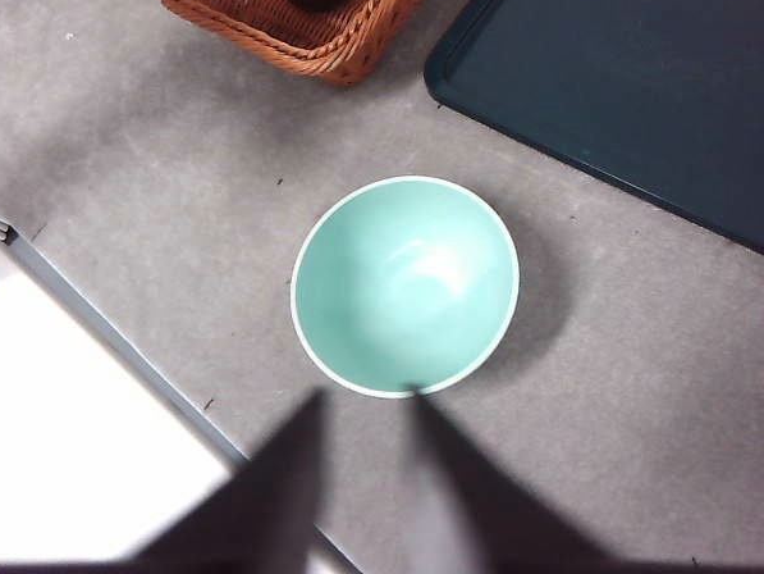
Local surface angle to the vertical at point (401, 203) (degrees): 19°
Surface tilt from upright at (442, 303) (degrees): 87°
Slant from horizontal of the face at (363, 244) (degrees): 62°
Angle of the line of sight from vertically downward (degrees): 24°
